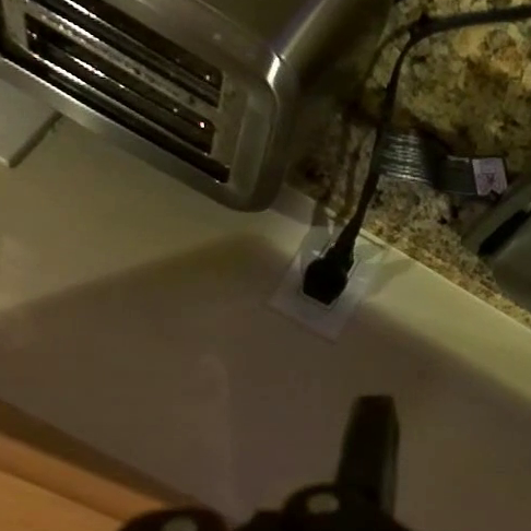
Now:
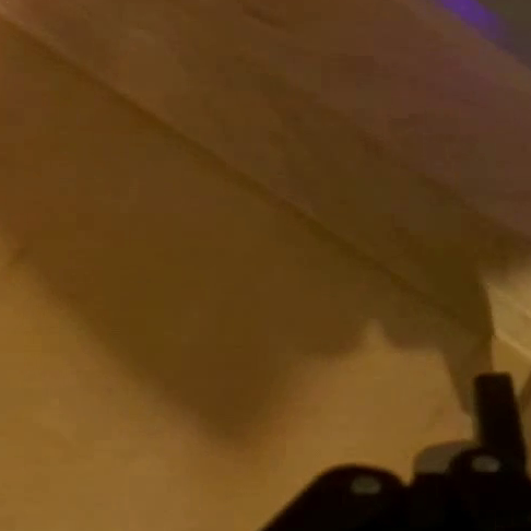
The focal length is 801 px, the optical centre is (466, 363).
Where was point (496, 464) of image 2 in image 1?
on the gripper
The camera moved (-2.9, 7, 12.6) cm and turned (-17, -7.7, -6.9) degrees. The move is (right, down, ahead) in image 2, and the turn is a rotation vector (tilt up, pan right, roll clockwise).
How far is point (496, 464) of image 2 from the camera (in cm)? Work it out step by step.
Same point in image 1: it moves with the camera, so can't triangulate
Estimated depth ≈ 12.6 cm
